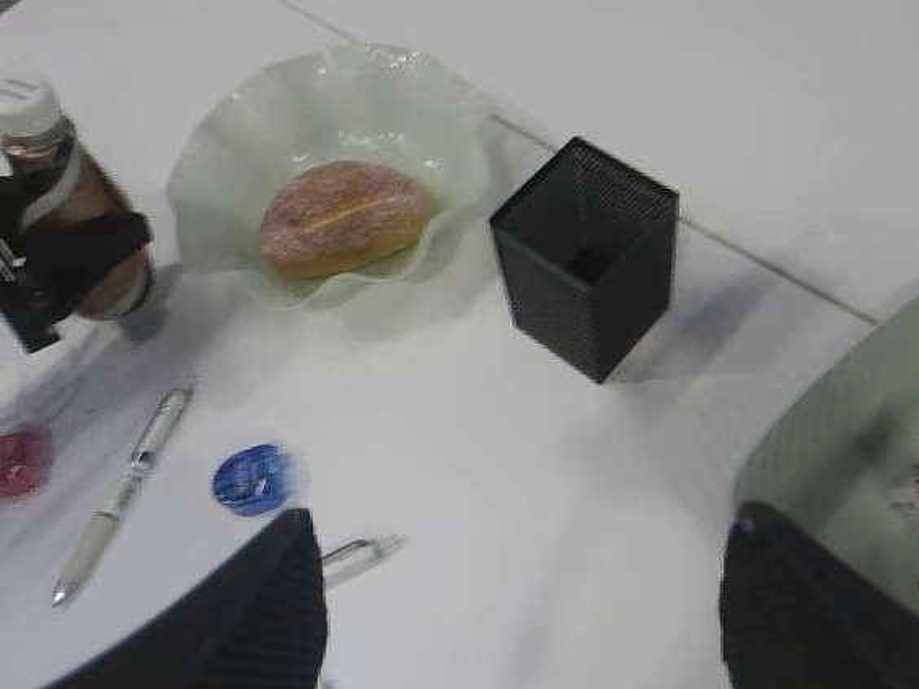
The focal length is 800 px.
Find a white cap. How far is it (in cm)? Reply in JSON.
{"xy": [30, 109], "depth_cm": 41.0}
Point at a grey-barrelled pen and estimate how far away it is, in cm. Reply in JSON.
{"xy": [103, 525], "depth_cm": 47.6}
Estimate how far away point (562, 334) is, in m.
0.465
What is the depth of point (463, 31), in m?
0.659
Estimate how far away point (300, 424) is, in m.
0.500
